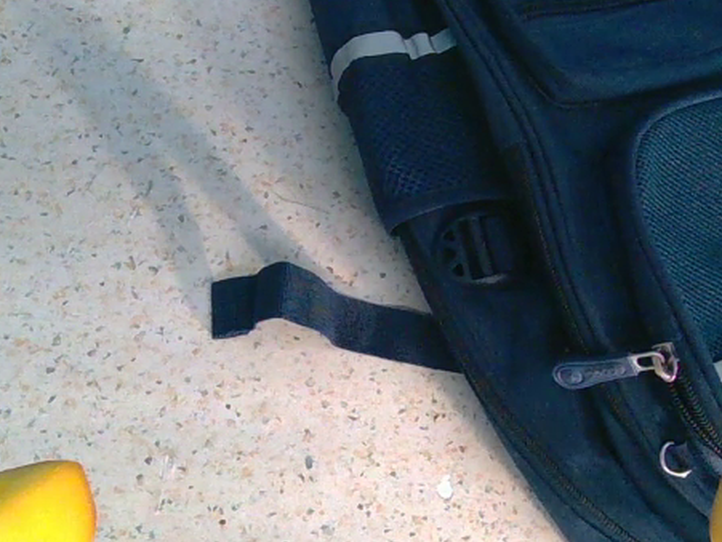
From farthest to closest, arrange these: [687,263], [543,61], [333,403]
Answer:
[333,403] → [543,61] → [687,263]

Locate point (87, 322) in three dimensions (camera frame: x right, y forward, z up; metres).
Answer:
(-0.111, 0.258, -0.021)

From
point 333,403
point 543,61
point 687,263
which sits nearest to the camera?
point 687,263

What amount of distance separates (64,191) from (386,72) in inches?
5.73

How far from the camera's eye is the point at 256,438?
26.3cm

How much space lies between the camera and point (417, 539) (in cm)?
26.9

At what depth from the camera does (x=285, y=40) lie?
31.8 centimetres

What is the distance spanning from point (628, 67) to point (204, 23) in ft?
0.653

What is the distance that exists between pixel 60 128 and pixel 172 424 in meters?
0.137

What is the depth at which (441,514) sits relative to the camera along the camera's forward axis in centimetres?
27.5

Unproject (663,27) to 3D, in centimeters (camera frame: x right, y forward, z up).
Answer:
(13.0, 26.0, 10.5)

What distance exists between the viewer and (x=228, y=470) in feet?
0.842

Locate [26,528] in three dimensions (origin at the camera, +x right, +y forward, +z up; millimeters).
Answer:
(-43, 81, -33)

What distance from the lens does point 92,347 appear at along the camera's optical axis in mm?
256

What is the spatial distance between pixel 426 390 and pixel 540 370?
6.2 cm

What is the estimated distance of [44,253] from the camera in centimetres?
26.0

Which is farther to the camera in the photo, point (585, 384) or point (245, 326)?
point (245, 326)

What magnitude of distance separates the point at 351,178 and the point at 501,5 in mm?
105

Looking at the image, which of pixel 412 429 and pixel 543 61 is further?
pixel 412 429

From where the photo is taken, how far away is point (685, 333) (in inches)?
8.21

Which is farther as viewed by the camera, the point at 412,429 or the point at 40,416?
the point at 412,429

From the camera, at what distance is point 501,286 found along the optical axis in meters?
0.256

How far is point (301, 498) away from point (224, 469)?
3.4 cm
